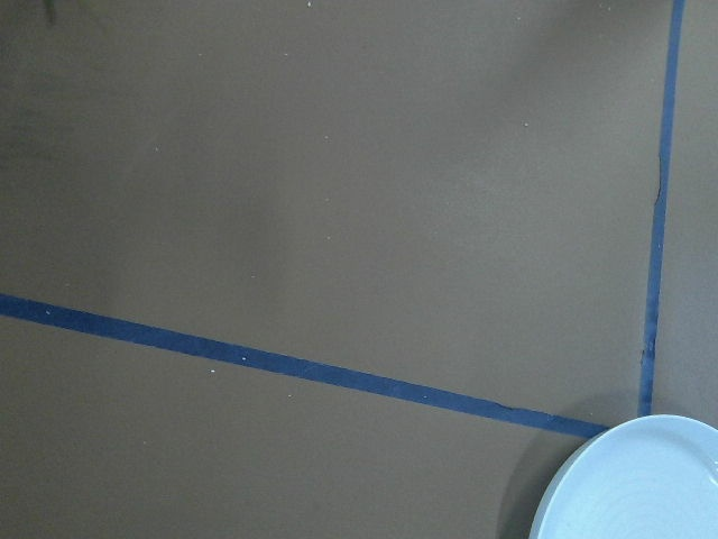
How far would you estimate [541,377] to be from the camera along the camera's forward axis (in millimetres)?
316

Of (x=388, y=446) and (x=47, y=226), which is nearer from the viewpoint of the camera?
(x=47, y=226)

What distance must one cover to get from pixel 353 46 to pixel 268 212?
0.117 meters

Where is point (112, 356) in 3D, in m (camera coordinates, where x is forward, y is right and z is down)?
(0.256, -0.121, 0.041)

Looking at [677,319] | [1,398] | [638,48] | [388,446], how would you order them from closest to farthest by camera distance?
[1,398] < [388,446] < [677,319] < [638,48]

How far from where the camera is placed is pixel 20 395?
24.4 cm

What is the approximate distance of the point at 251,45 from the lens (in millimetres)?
298

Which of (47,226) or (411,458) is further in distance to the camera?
(411,458)

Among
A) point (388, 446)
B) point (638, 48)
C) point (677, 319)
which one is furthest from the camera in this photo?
point (638, 48)

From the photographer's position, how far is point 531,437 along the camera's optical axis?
0.309 meters

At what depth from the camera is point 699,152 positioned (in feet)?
1.231

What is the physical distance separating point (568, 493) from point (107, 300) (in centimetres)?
27.2

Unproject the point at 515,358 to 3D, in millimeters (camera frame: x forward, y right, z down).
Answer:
(313, 94, 52)

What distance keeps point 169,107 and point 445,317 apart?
193 mm

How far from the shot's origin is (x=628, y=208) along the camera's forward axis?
1.153 feet

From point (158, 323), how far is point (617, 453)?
0.272 metres

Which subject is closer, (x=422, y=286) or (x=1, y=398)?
(x=1, y=398)

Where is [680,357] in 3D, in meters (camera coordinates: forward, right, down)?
(0.345, 0.213, 0.056)

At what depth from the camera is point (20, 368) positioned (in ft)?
0.805

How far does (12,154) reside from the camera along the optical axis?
0.258 metres

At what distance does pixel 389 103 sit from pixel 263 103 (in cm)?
7.6

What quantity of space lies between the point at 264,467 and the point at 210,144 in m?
0.173

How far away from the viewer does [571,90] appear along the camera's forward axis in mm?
352
